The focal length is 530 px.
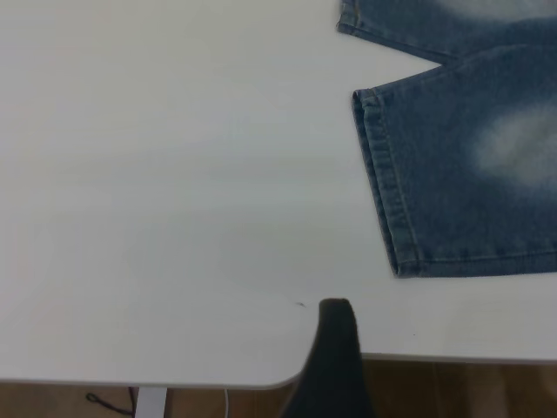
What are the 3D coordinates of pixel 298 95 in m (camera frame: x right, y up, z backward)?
(0.012, 0.101, -0.448)

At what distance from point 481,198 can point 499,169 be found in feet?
0.101

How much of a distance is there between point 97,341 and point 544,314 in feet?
1.015

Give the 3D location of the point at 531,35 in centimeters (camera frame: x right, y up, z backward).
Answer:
(21.1, 15.4, -46.1)

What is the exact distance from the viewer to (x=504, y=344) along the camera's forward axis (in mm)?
365

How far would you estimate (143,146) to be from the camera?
0.434 m

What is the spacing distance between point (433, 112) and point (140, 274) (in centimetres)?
26.3

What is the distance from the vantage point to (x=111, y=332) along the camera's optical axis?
0.371 metres

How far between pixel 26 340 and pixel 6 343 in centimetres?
1.5

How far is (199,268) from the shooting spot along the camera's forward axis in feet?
1.279

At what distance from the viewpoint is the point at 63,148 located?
43.6 centimetres

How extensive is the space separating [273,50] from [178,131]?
11.0cm

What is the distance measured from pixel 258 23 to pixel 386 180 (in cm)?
18.8

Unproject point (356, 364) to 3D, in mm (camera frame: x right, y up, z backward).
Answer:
(13, -27, -95)

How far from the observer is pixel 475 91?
44.3 cm

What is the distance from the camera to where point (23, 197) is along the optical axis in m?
0.420

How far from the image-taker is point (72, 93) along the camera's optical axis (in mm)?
457

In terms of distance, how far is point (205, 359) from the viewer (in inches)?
14.25
